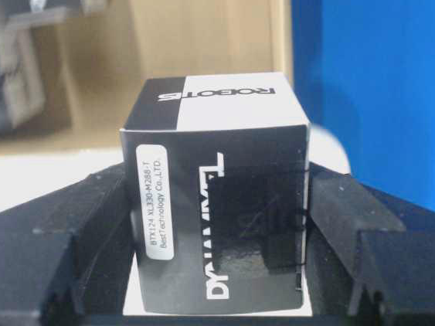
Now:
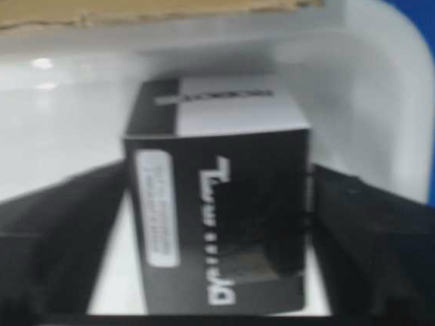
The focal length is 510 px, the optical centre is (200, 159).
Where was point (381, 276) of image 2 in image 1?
on the gripper
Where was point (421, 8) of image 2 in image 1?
[350, 128]
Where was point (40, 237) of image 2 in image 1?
on the gripper
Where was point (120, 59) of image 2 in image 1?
hidden
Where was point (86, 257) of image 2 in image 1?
on the gripper
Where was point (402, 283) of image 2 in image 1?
on the gripper
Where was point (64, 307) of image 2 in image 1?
on the gripper
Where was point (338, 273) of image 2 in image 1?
on the gripper
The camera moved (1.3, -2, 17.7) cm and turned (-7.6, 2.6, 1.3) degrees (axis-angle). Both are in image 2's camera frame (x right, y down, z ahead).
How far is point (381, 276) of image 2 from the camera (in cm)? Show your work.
In image 1: it moves with the camera, so can't triangulate
Depth by eye ≈ 9.6 cm
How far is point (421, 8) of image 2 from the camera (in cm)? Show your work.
In image 1: (350, 128)
Lens distortion: small
Without the rotation = (350, 128) rotated by (7.6, -2.6, -1.3) degrees = (326, 57)
Shift in x = 326 - 421 = -95 px
Pixels from centre = 326 - 200 = 126 px
Depth = (focal length * move right - pixels from centre * move ahead) / shift = (510 * 1.3 - 126 * 17.7) / (-95) = (663 - 2230.2) / (-95) = -1567.2 / (-95) = 16.5 cm
